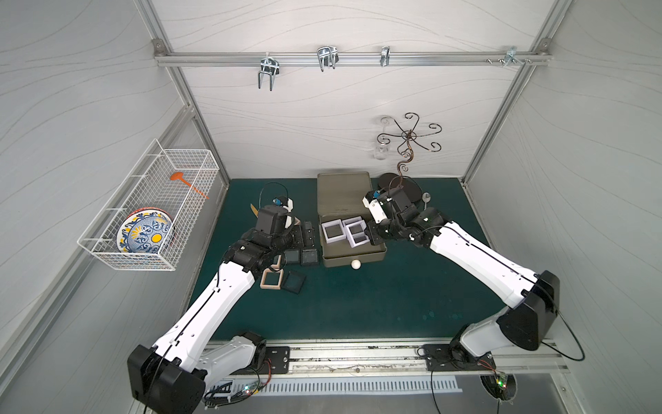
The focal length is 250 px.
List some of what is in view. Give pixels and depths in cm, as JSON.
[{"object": "orange plastic spoon", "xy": [177, 176], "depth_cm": 80.0}, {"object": "white wire basket", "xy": [149, 220], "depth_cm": 63.3}, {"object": "metal hook", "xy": [511, 53], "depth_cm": 78.0}, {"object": "metal single hook", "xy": [385, 56], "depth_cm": 80.3}, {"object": "white vent strip", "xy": [224, 387], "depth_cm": 73.1}, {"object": "aluminium top rail", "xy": [384, 57], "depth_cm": 80.0}]
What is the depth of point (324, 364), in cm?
74.5
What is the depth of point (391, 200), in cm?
59.1
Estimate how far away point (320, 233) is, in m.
0.838
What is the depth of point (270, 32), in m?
0.787
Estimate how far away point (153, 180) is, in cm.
73.3
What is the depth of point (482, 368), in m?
0.733
